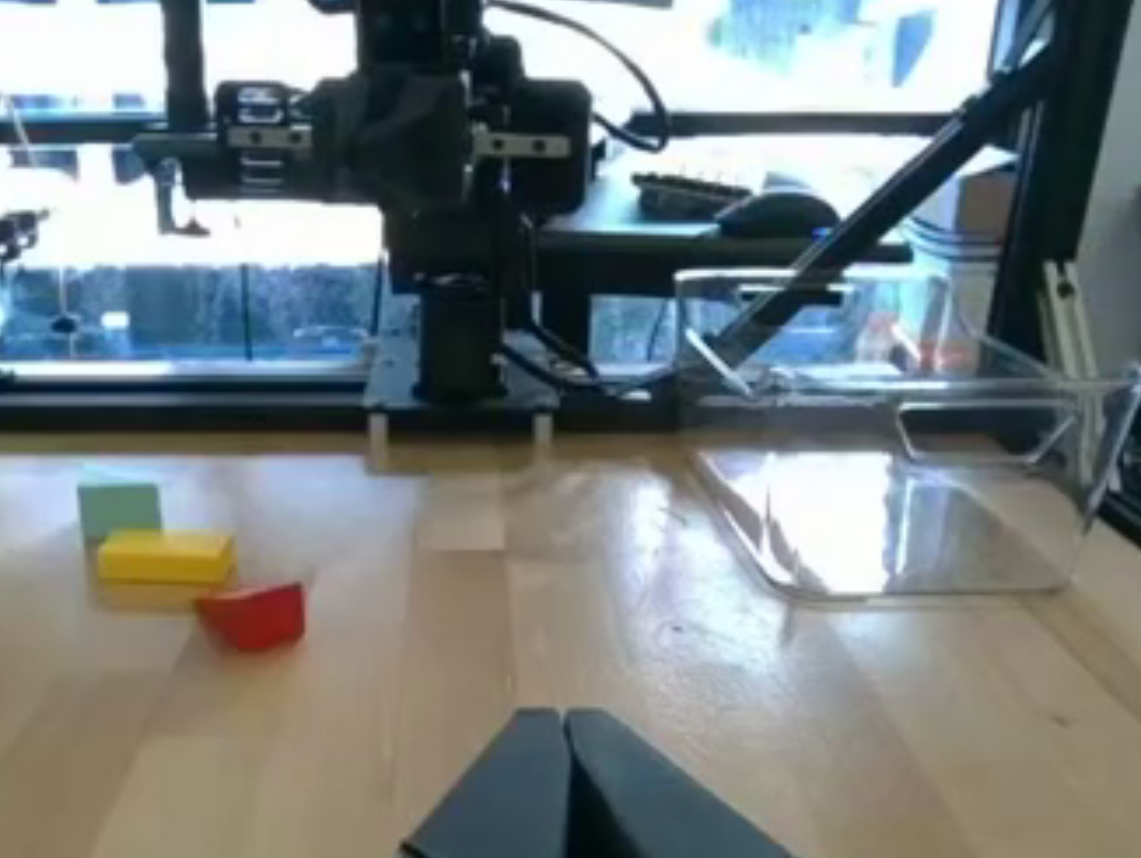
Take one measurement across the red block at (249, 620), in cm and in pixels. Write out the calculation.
Physical size ≈ 4.6 cm
Edge pixels: (203, 627), (307, 612)
Size in pixels = √((307 - 203)² + (627 - 612)²) = 105 px
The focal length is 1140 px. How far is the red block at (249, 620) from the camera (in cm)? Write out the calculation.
Depth = focal length × physical size / size in pixels = 1140 × 4.6 / 105 = 49.9 cm
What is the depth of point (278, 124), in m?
0.57
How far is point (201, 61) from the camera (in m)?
1.22
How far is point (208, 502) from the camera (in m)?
0.66
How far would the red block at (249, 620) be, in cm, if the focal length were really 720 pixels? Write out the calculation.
Depth = focal length × physical size / size in pixels = 720 × 4.6 / 105 = 31.5 cm
